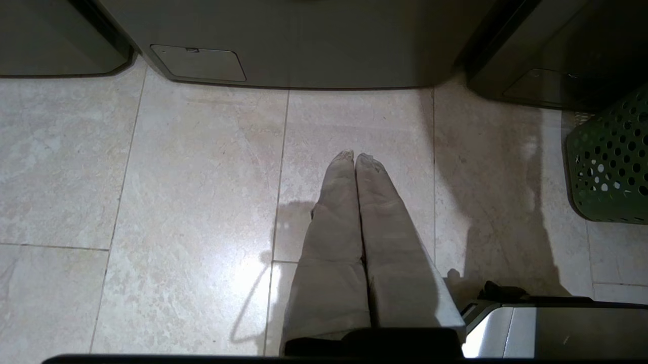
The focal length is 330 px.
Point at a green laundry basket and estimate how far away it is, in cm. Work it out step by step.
Position in the image: (606, 145)
Edges: (606, 109), (606, 221)
Span in the image = 221 - 109 = 112 px
Actual span ~ 21.3 cm
Distance from the camera = focal length * actual span / span in the image = 330 * 21.3 / 112 = 62.8 cm
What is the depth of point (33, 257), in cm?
68.1
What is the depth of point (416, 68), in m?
0.66
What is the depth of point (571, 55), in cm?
56.7
